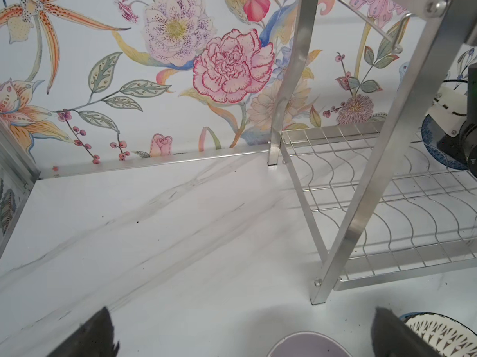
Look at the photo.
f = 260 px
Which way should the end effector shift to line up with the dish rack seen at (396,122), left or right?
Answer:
For alignment with the dish rack seen at (396,122), the direction of travel is right.
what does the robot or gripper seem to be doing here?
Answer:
it looks like it's handling dishes around a rack on the counter.
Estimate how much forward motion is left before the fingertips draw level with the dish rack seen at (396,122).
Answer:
Only counting the approach direction, the dish rack seen at (396,122) is forward of the fingertip plane by 10.3 centimeters.
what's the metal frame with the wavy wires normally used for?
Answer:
holding and drying dishes
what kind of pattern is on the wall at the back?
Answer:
colourful flowers and leaves
